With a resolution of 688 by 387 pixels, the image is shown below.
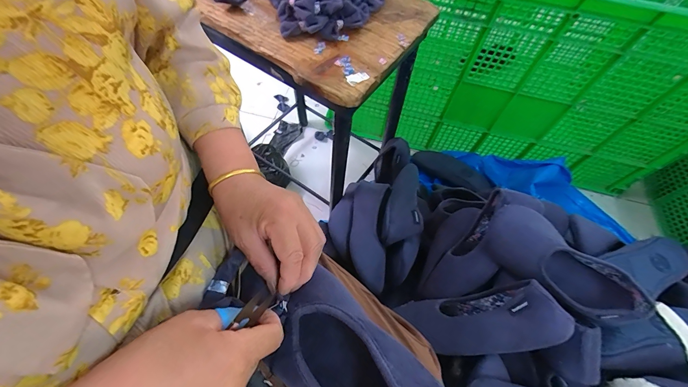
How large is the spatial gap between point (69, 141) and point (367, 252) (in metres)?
0.489

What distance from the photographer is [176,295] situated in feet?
0.865

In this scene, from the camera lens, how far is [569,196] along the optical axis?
0.936 metres

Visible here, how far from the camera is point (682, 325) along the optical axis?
473mm

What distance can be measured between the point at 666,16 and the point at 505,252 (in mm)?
526

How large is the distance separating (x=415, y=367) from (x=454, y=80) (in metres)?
0.739

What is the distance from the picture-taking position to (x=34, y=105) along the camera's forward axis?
0.477 ft

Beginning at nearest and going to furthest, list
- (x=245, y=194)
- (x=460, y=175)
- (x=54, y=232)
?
(x=54, y=232)
(x=245, y=194)
(x=460, y=175)

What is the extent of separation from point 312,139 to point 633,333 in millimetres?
892

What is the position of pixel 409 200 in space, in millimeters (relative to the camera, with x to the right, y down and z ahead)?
(140, 15, 646)

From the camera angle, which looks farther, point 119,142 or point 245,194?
point 245,194

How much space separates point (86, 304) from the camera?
0.534 ft

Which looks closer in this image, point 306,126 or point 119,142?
point 119,142

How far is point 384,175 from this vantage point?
2.689 feet

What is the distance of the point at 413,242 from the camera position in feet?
2.017

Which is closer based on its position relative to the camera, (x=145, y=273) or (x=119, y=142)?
(x=119, y=142)

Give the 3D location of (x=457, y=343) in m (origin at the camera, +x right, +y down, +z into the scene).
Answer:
(0.166, 0.218, 0.439)

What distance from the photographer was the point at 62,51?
0.150 m

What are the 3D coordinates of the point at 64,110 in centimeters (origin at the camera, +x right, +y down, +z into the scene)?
(-14.2, -4.2, 15.3)

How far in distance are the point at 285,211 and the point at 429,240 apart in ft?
1.453

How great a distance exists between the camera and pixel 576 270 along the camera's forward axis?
488 millimetres

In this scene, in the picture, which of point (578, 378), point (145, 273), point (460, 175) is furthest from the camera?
point (460, 175)

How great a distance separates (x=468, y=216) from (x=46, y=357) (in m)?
0.581
